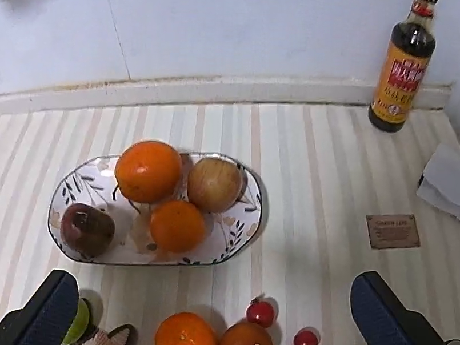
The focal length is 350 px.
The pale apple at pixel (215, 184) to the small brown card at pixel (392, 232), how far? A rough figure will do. 10 inches
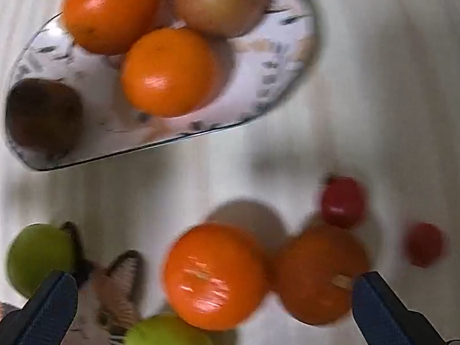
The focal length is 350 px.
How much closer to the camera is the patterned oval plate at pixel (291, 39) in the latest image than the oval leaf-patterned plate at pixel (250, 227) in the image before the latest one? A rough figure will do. 8 inches
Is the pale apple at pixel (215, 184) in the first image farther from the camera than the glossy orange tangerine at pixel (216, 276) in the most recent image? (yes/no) yes
